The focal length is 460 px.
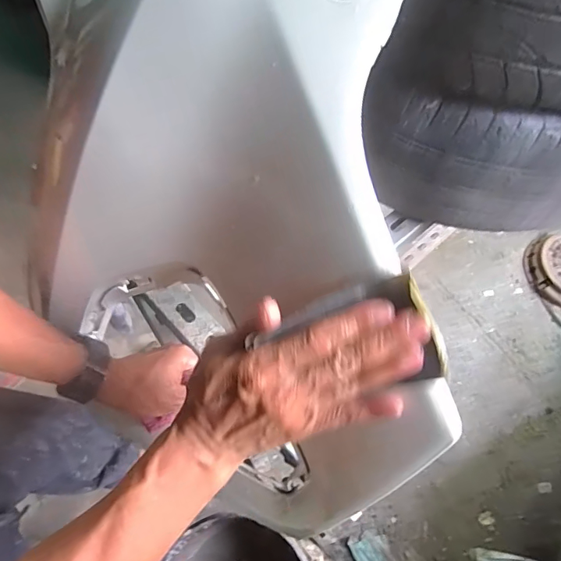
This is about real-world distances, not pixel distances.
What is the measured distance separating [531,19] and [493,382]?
1.119m

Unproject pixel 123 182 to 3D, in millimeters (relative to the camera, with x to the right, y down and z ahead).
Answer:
(-119, -72, 359)

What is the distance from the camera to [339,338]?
0.910 feet

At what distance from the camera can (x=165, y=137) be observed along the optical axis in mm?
338

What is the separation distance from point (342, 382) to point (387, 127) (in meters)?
0.316

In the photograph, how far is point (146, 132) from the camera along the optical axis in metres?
0.337

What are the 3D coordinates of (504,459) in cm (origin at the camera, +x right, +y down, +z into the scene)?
(59.2, 47.6, 117.6)

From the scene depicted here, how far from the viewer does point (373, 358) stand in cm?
27.8

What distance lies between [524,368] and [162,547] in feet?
4.140

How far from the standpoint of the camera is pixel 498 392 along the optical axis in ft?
4.133

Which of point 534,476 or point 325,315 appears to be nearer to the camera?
point 325,315

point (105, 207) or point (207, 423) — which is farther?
point (105, 207)

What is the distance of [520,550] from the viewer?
1057mm

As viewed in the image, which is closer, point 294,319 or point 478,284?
point 294,319

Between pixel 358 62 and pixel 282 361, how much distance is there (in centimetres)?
18.3

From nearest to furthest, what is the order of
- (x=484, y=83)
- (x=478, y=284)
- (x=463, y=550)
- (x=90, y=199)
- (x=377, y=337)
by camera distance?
(x=377, y=337) < (x=90, y=199) < (x=484, y=83) < (x=463, y=550) < (x=478, y=284)

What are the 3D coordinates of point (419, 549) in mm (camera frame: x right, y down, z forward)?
(341, 664, 1073)

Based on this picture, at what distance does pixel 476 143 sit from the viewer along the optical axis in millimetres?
469

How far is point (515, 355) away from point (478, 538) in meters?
0.512

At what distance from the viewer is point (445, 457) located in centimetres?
117.1

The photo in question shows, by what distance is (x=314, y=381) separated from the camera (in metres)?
0.280

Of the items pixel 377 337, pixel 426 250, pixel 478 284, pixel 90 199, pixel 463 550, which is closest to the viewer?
pixel 377 337

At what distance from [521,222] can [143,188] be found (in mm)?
433
